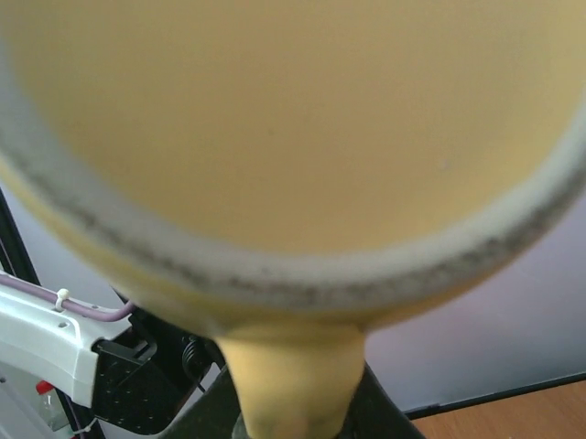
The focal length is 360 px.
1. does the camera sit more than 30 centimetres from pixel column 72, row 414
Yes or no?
yes
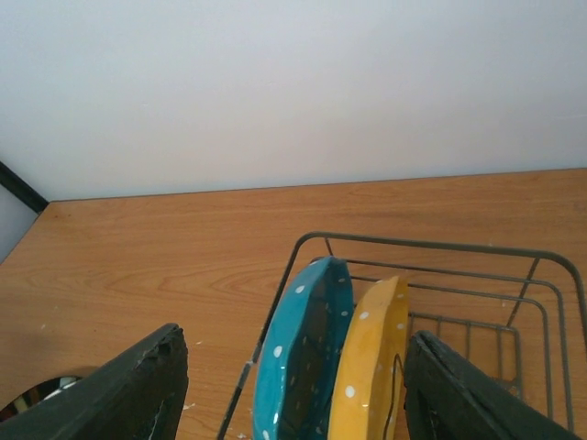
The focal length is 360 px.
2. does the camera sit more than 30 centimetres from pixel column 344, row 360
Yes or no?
no
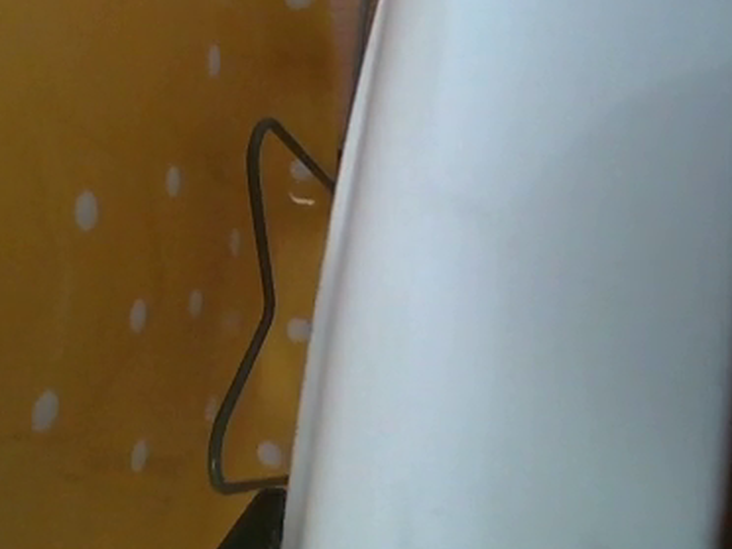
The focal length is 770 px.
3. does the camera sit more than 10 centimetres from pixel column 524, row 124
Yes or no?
no
